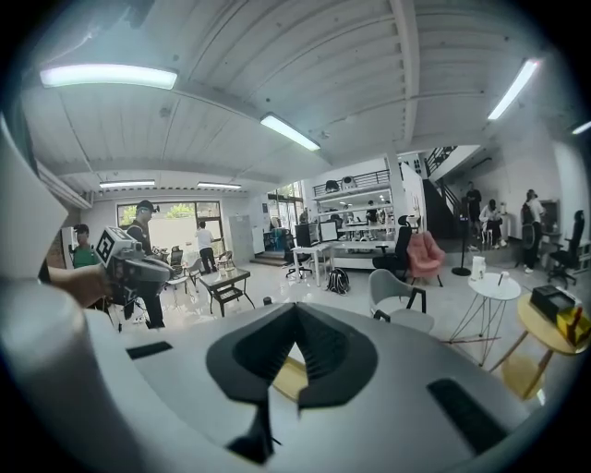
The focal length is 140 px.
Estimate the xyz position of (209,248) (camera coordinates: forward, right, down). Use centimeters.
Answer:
(383.2, -261.1, 44.8)

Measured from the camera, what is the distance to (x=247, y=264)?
4.84 metres

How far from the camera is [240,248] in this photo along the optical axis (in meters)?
4.92

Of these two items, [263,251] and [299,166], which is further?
[263,251]

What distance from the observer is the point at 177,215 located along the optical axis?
12.312 feet

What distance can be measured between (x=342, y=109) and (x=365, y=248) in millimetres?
2476

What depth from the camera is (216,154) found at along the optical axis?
2.35 meters

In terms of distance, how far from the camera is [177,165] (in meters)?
2.13

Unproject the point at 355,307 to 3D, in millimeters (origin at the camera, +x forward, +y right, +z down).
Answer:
(1748, 855, 1050)

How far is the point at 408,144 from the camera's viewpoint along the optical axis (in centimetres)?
216.7

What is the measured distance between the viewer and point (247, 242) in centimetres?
518.3

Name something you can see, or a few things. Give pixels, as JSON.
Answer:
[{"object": "container", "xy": [288, 377]}]

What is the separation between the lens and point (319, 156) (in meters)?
2.85

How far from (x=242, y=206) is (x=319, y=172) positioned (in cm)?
325.8

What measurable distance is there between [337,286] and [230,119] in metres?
3.03

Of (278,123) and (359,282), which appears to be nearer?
(278,123)

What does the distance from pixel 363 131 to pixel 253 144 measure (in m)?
2.11

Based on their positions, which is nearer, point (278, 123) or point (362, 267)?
point (278, 123)
